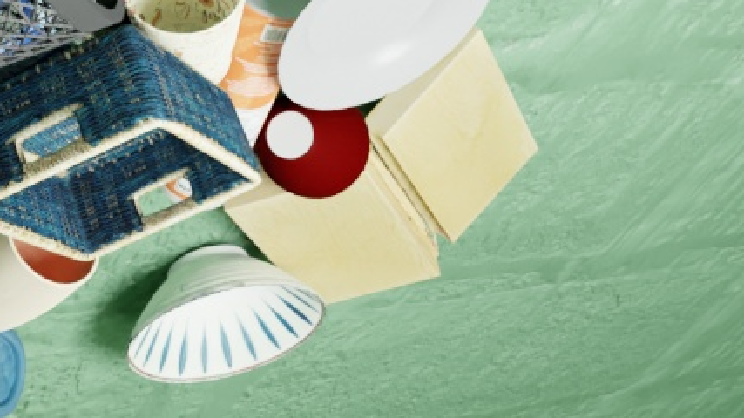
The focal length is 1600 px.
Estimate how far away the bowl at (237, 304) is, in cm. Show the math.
Edge pixels: (141, 313), (324, 313)
Real size ≈ 15.9 cm
Apparent size = 324 − 141 = 183 px
Distance from the camera = focal length × real size ÷ apparent size = 1600 × 15.9 ÷ 183 = 139.0 cm
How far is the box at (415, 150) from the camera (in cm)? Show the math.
Edge pixels: (273, 264), (514, 96)
Real size ≈ 25.2 cm
Apparent size = √((514 − 273)² + (264 − 96)²) = 294 px
Distance from the camera = focal length × real size ÷ apparent size = 1600 × 25.2 ÷ 294 = 137.1 cm
